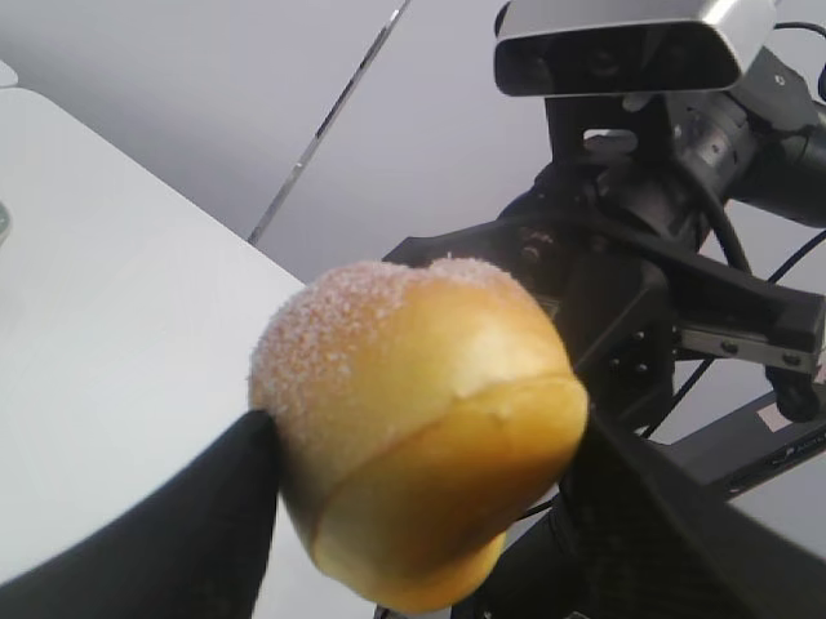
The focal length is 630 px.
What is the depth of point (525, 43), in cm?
16.2
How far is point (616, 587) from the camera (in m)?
0.098
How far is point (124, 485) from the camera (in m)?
0.423
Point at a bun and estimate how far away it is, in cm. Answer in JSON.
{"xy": [413, 413], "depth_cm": 8.9}
